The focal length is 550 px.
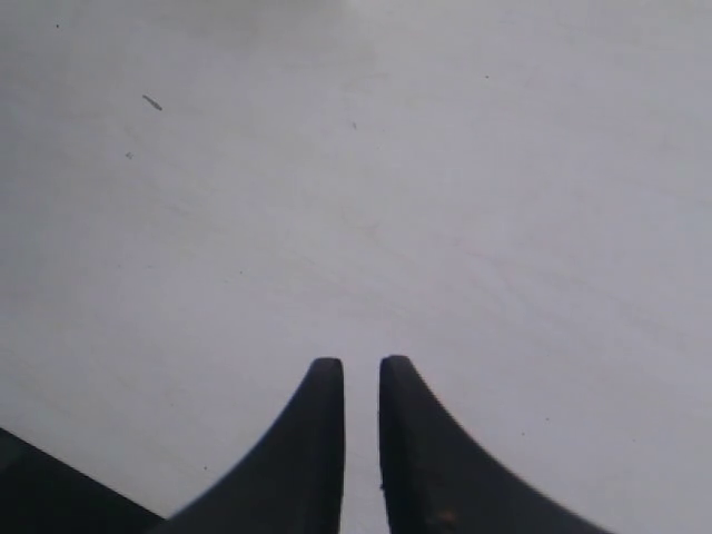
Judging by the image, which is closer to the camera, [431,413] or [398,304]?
[431,413]

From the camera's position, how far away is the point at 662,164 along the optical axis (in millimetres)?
247

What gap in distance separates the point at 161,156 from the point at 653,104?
249mm

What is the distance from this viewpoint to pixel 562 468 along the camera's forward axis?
262 millimetres

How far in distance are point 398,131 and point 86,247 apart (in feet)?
0.633

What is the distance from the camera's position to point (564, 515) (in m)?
0.063

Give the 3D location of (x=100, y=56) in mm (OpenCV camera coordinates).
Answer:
(-144, -107, 314)

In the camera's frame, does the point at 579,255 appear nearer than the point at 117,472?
Yes

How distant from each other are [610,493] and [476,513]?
9.32 inches

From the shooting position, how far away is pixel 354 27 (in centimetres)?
27.8

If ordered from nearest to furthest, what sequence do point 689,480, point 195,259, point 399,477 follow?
point 399,477, point 689,480, point 195,259

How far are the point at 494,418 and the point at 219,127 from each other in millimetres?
207

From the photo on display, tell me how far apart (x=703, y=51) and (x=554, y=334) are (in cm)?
14.1

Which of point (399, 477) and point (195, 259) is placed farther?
point (195, 259)

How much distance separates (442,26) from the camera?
268 mm

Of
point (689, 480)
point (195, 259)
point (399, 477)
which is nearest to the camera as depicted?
point (399, 477)

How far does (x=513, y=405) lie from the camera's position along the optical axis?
0.266 m

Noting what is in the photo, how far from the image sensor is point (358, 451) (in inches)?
11.26

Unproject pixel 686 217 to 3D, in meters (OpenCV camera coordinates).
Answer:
(0.148, -0.012, 0.246)

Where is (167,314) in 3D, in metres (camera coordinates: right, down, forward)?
(-0.105, 0.039, 0.310)

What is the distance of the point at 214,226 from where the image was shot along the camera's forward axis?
0.301m

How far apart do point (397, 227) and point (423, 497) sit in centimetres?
21.3

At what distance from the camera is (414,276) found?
0.275 metres
